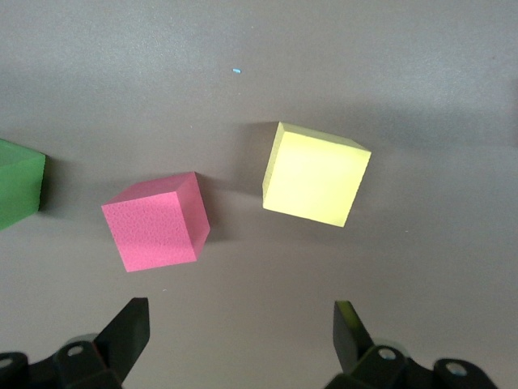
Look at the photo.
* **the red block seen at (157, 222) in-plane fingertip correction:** 6.9 cm to the left / 3.7 cm up.
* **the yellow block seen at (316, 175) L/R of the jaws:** Right.
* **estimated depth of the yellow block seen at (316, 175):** 22.5 cm.
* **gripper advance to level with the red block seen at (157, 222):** 7.9 cm.
